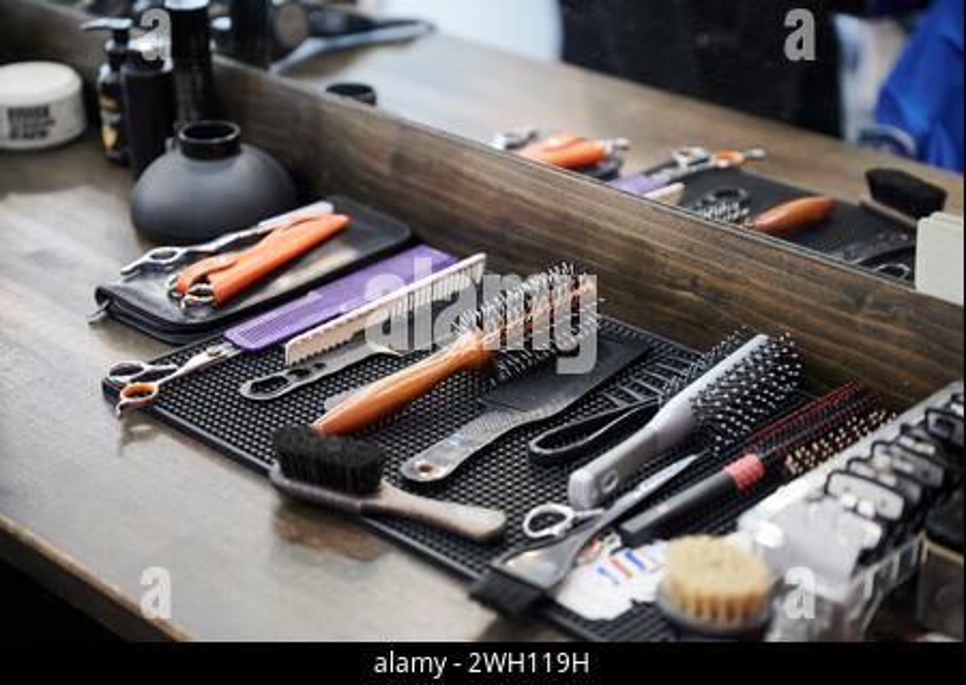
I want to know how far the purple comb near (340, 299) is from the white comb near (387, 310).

5 centimetres

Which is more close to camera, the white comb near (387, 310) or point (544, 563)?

Point (544, 563)

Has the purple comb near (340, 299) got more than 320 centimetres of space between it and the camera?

No

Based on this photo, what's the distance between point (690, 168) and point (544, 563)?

45 centimetres

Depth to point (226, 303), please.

155 centimetres

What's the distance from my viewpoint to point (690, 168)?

163 centimetres

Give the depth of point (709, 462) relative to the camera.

138 centimetres

